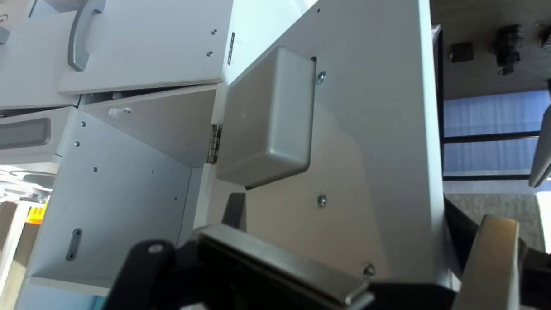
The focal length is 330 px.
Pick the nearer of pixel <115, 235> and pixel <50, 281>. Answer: Pixel <50, 281>
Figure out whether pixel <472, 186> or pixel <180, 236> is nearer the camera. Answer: Pixel <180, 236>
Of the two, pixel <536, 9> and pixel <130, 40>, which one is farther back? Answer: Pixel <536, 9>
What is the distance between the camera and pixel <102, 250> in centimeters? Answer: Approx. 50.7 centimetres
